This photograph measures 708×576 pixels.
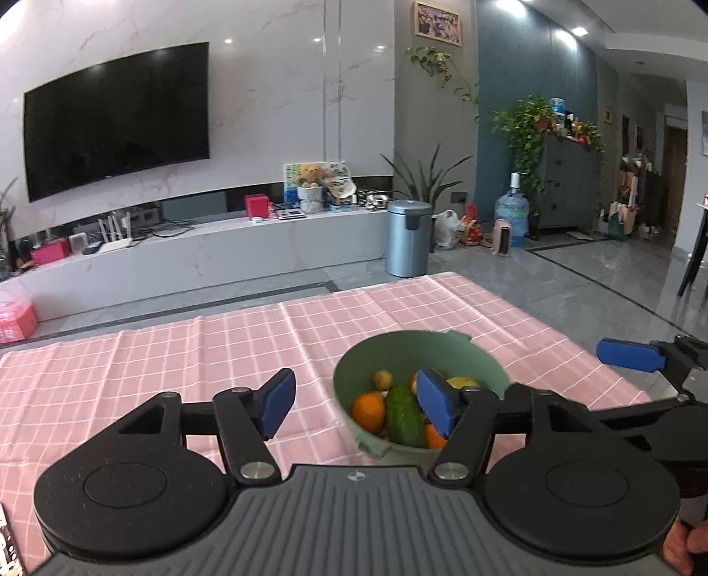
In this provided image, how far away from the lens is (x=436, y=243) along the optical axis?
2.244 metres

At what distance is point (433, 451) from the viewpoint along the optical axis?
9.63 inches

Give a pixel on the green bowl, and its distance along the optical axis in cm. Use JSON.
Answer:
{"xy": [354, 372], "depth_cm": 38.3}

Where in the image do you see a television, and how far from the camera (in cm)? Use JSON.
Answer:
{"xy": [117, 119], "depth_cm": 122.3}

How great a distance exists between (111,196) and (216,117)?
75.9 centimetres

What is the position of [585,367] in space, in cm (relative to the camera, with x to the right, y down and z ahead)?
(38.5, 12.0, 44.8)

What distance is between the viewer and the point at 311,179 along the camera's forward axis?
1866 millimetres

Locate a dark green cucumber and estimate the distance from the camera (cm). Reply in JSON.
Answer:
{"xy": [405, 416], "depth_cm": 31.1}

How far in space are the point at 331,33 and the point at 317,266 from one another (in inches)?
57.77

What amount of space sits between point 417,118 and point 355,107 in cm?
46.4

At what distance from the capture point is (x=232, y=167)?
1698 millimetres

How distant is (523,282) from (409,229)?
0.737 meters

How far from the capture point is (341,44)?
1.584 meters

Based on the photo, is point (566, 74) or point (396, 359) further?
point (566, 74)

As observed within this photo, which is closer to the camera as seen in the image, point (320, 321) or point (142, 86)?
point (320, 321)

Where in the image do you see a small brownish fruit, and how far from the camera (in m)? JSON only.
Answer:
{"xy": [382, 379], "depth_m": 0.395}

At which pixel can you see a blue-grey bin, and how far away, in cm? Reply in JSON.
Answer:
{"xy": [409, 237], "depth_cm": 167.5}

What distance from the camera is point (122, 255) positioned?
1402 millimetres

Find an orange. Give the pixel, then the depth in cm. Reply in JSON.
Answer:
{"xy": [369, 412], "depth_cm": 34.1}

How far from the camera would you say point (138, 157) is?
1374 millimetres

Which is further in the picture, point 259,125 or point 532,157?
point 532,157

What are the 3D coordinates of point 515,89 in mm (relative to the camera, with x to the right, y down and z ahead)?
(1341, -1732, 2142)

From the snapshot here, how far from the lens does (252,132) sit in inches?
65.01
